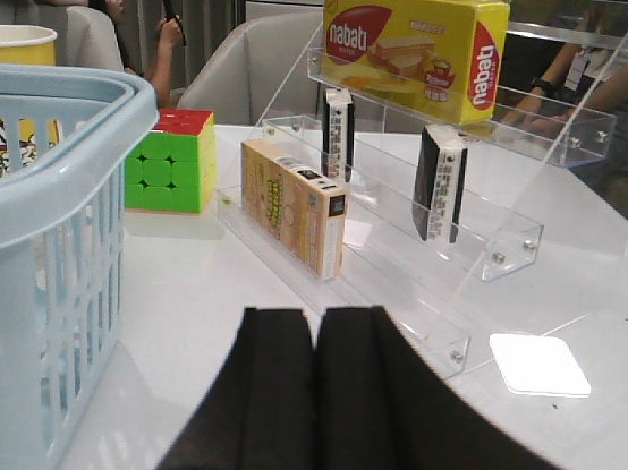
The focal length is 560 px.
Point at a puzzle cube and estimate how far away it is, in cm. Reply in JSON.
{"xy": [170, 162], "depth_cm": 57.7}
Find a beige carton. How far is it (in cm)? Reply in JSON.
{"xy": [291, 205], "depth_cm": 50.1}
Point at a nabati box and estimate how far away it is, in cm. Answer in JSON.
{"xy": [416, 37], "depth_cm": 45.6}
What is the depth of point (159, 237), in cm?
55.6
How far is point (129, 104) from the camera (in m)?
0.30
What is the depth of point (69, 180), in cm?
21.6
